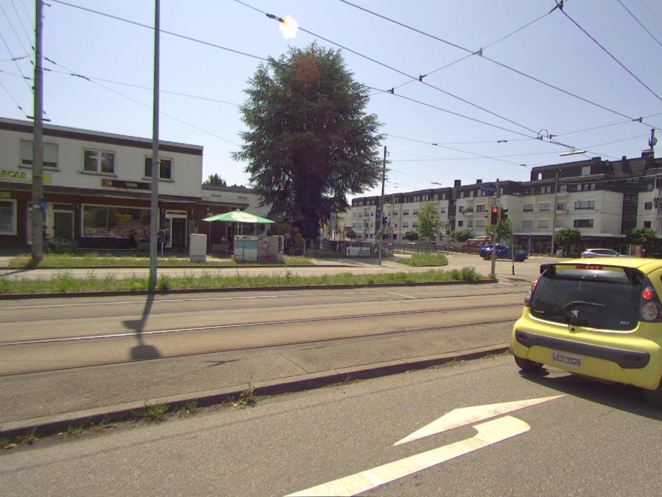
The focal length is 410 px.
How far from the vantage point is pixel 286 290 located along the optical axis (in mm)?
11193

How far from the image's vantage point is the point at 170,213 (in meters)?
28.6

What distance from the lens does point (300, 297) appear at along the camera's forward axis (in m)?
10.1

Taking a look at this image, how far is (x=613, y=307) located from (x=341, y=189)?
108 ft

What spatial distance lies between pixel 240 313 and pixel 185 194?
2110 cm

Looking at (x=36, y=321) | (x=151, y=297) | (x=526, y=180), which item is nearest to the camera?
(x=36, y=321)

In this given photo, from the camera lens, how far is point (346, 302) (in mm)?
9659

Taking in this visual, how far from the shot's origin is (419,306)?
9302 millimetres

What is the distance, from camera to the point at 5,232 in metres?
23.7

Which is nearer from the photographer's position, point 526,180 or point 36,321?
point 36,321

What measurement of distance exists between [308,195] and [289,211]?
243 centimetres

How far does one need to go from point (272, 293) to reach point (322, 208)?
28.5 metres

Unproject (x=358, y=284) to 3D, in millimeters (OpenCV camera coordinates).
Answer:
(868, 1101, 12922)

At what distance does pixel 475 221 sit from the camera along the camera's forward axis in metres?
77.1

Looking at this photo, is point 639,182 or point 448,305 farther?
point 639,182

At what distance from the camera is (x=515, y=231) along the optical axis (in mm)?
72499

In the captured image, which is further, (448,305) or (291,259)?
(291,259)

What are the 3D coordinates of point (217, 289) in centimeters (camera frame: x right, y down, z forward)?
(-296, 102, 1057)

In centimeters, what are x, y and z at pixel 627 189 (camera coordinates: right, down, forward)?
(4690, -895, 6426)

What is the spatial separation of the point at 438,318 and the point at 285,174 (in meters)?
30.5

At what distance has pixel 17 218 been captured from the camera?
2402 cm

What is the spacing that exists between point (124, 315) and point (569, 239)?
67290mm

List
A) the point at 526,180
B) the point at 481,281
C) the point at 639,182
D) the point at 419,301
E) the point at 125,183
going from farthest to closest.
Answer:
the point at 526,180, the point at 639,182, the point at 125,183, the point at 481,281, the point at 419,301
